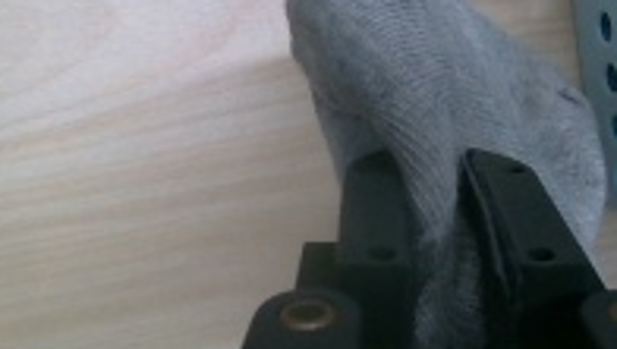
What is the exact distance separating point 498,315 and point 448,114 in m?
0.037

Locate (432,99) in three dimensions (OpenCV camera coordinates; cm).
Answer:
(1.9, -1.1, 10.0)

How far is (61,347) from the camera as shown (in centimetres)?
20.9

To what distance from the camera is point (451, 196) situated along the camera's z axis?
3.82 inches

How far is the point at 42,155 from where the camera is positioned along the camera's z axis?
0.202m

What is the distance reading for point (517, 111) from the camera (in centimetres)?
13.1

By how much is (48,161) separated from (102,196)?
0.058 feet

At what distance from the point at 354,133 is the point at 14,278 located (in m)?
0.135

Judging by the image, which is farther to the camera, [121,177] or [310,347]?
[121,177]

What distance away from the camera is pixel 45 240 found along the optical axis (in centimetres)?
20.5

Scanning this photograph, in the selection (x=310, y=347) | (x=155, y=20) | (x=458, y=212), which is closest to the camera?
(x=310, y=347)

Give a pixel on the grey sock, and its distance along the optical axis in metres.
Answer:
(410, 102), 0.097 metres

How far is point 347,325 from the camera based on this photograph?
0.070m

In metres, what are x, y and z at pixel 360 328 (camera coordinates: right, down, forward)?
(0.005, 0.016, 0.069)

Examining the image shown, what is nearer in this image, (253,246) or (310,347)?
(310,347)

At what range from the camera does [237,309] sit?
0.696ft

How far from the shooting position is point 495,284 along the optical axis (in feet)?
0.268
